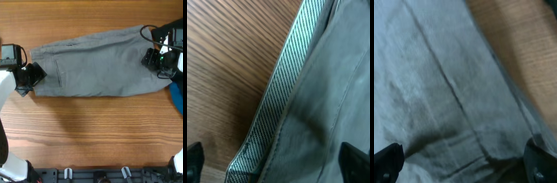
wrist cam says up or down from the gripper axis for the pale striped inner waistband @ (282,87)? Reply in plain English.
Up, in the image.
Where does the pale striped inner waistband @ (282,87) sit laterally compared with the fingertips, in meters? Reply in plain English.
Looks like 0.008 meters to the right.
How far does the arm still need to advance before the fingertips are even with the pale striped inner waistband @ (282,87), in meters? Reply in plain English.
Looks like 0.042 meters.
